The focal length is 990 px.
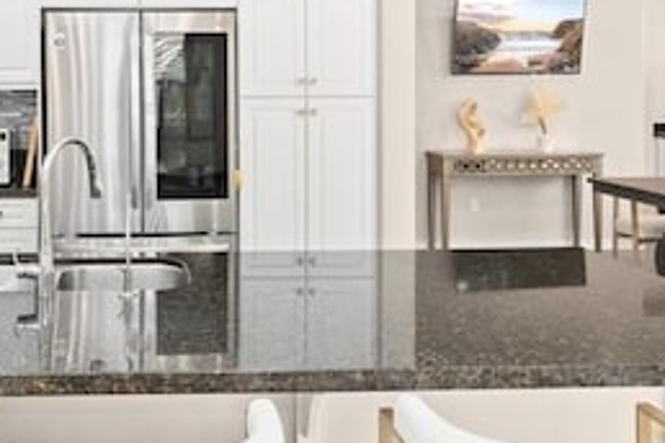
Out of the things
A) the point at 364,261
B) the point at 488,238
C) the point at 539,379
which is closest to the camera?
the point at 539,379

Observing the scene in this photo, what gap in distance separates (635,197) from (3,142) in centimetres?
342

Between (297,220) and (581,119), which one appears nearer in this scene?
(297,220)

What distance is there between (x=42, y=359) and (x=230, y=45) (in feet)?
10.3

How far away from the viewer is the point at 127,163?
4471mm

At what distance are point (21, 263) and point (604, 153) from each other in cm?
640

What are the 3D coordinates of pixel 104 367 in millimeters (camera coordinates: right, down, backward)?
(-372, 238, -1604)

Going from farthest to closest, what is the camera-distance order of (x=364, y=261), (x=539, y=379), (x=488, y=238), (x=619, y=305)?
1. (x=488, y=238)
2. (x=364, y=261)
3. (x=619, y=305)
4. (x=539, y=379)

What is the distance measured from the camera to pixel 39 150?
4.56m

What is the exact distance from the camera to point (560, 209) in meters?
8.29

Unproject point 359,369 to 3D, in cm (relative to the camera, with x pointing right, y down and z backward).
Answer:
(4, 24, -167)

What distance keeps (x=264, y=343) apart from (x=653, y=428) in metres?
0.86

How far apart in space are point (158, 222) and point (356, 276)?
2.33 metres

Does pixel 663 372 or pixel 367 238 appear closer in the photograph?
pixel 663 372

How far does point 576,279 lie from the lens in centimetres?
245

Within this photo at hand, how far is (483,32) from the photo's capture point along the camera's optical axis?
7938 mm

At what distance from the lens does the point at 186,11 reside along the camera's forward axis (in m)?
4.54

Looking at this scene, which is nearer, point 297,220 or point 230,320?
point 230,320

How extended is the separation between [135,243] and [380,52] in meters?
1.46

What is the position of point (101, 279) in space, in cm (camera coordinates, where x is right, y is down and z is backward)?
(-61, 16, -258)

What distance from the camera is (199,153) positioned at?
15.1 feet

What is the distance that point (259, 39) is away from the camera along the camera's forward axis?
15.2ft

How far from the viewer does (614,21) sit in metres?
8.26
